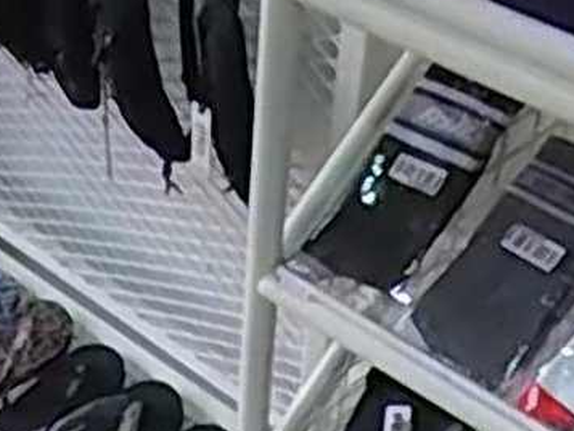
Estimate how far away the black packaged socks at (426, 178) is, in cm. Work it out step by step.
Edges: (479, 84), (346, 278)
Physical span ≈ 19.1 cm
Apparent span = √((479 - 346)² + (278 - 84)²) = 235 px
Focal length ≈ 1210 px
Distance = focal length × physical span / apparent span = 1210 × 19.1 / 235 = 98.3 cm
